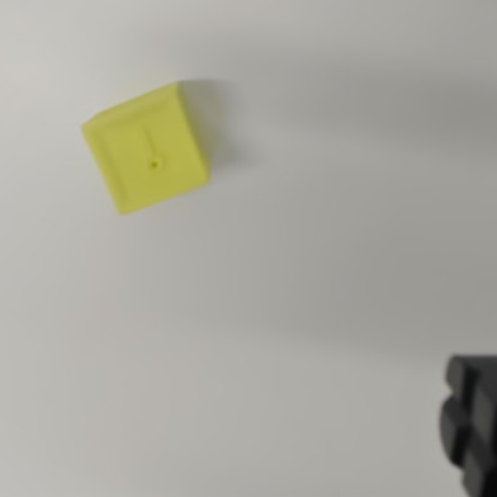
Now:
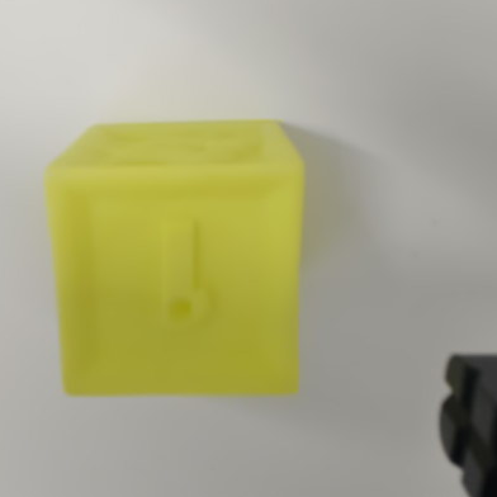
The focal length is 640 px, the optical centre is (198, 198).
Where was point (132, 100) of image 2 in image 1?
[112, 97]
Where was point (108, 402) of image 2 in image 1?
[153, 246]
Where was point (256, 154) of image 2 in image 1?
[161, 95]
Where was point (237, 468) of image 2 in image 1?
[227, 259]
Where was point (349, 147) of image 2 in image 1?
[215, 83]
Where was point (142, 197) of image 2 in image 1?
[121, 125]
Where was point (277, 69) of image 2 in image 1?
[169, 60]
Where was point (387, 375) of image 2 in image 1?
[279, 186]
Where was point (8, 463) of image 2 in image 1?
[116, 294]
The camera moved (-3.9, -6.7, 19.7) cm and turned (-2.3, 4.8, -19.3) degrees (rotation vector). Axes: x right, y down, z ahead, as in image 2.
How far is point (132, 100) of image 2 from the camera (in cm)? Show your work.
In image 1: (112, 97)
Lens distortion: small
Corrected for the turn = (112, 97) rotated by (2.3, -4.8, 19.3) degrees = (100, 37)
Parallax in y = 37 - 100 = -63 px
Pixels from centre = 37 - 198 = -161 px
Depth = (focal length * move down - pixels from centre * move ahead) / parallax = (640 * (-6.7) - (-161) * 19.7) / (-63) = (-4288 - (-3171.7)) / (-63) = -1116.3 / (-63) = 17.7 cm
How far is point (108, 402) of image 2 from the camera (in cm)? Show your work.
In image 1: (153, 246)
Lens distortion: small
Corrected for the turn = (153, 246) rotated by (2.3, -4.8, 19.3) degrees = (91, 194)
Parallax in y = 194 - 402 = -208 px
Pixels from centre = 194 - 198 = -4 px
Depth = (focal length * move down - pixels from centre * move ahead) / parallax = (640 * (-6.7) - (-4) * 19.7) / (-208) = (-4288 - (-78.8)) / (-208) = -4209.2 / (-208) = 20.2 cm
